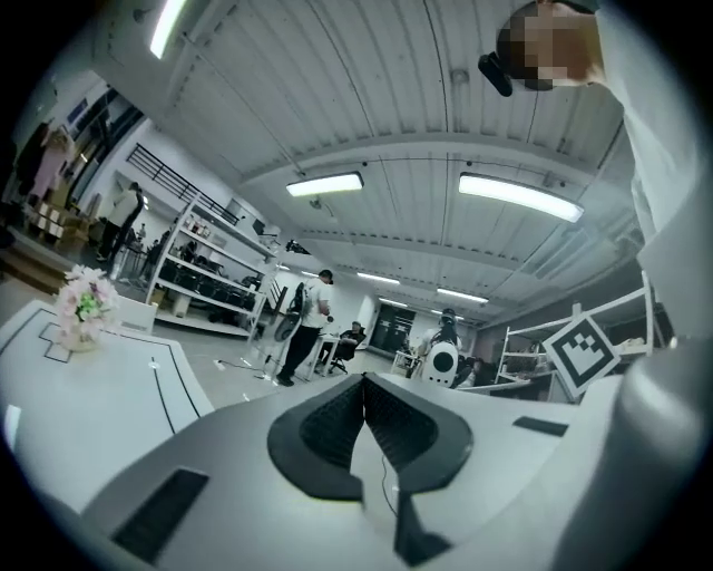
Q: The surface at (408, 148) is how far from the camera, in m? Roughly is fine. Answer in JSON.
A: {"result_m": 1.2}
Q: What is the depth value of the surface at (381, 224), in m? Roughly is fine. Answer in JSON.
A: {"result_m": 2.8}
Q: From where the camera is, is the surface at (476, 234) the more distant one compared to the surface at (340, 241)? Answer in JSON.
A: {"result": false}
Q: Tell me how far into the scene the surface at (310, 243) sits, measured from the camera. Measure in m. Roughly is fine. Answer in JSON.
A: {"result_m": 4.4}
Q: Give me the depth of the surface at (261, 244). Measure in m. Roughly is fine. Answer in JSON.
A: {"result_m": 2.8}
